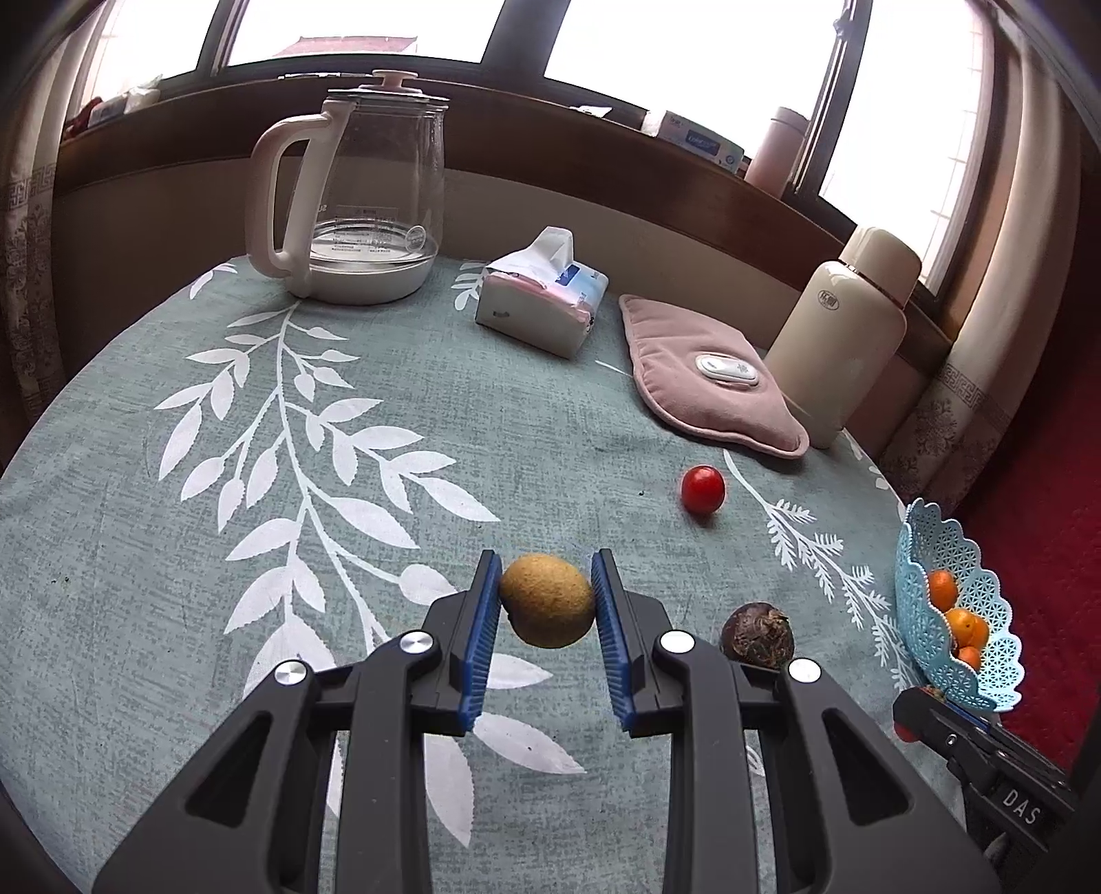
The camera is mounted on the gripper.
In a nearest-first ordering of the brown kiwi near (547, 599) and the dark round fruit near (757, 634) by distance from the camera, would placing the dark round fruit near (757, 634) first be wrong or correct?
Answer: wrong
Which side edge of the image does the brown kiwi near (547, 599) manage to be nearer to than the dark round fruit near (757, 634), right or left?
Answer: left
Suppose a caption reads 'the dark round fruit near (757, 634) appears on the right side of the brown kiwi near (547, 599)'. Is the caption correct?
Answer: yes
